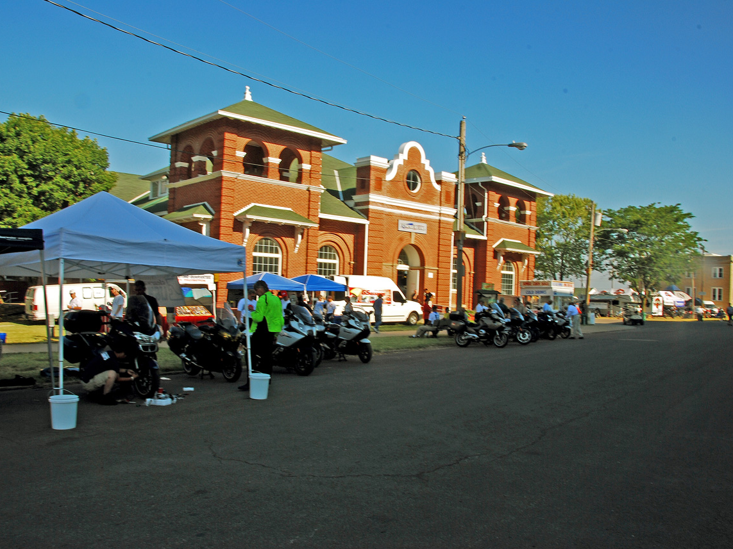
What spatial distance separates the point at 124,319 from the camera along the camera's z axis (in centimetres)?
858

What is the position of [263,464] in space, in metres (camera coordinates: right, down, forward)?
(-0.96, 1.77, 5.40)

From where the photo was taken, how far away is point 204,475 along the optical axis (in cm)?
506

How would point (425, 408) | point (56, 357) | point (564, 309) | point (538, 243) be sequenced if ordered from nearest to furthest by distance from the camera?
1. point (425, 408)
2. point (56, 357)
3. point (564, 309)
4. point (538, 243)

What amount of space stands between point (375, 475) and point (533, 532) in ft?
5.19

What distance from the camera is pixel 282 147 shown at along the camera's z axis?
28.4 m

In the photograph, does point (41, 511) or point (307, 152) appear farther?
point (307, 152)

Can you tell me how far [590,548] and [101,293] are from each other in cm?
2400

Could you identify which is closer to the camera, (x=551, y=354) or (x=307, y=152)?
(x=551, y=354)

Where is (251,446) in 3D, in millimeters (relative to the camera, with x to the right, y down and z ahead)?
(-1202, 1790, 6059)

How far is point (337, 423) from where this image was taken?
7.24 metres

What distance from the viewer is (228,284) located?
2283cm

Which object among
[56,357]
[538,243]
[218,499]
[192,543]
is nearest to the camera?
[192,543]

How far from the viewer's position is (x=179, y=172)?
29.9m

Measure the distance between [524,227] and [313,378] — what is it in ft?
114

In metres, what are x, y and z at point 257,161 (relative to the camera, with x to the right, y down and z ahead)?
(-5.75, -5.96, 30.71)

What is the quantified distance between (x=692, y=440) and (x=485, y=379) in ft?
16.2

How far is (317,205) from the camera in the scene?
97.3 feet

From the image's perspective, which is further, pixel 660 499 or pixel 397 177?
pixel 397 177

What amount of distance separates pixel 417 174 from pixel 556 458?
1186 inches

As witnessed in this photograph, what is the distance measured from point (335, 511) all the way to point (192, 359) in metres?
7.46

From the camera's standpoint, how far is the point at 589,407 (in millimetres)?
8686

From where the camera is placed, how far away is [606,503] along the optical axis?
4.59 meters
